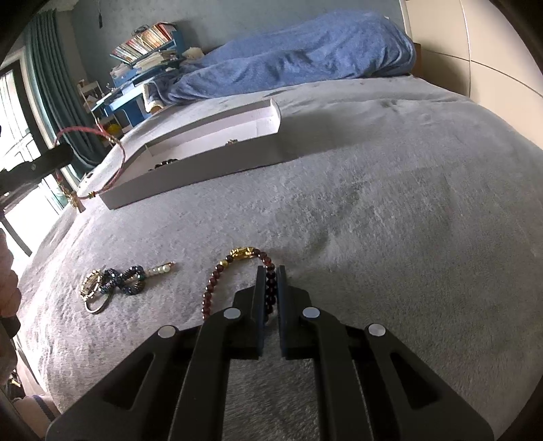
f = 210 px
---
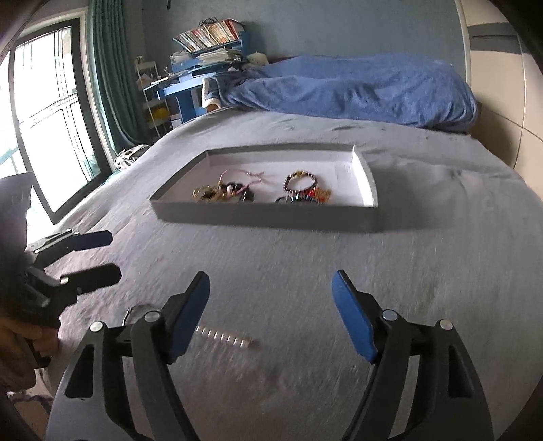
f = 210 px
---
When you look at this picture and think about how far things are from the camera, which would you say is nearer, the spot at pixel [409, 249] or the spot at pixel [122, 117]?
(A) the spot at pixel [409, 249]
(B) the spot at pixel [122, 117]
A
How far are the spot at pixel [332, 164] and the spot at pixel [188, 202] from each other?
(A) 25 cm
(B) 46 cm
A
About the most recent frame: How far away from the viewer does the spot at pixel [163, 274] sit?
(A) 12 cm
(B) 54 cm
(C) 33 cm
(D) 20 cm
D
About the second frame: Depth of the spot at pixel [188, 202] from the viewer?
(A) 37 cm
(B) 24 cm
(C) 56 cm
B
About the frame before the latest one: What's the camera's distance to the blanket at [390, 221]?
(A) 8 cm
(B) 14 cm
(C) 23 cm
B
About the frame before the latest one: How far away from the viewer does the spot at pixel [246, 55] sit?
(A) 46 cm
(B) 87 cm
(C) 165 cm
B
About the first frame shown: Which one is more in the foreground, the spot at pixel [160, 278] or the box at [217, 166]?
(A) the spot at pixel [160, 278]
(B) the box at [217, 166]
A
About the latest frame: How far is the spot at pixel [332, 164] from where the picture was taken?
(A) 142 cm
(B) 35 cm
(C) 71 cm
B
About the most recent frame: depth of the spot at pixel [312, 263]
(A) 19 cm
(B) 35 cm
A
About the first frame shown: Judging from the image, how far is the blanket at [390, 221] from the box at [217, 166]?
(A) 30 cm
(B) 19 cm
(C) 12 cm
B
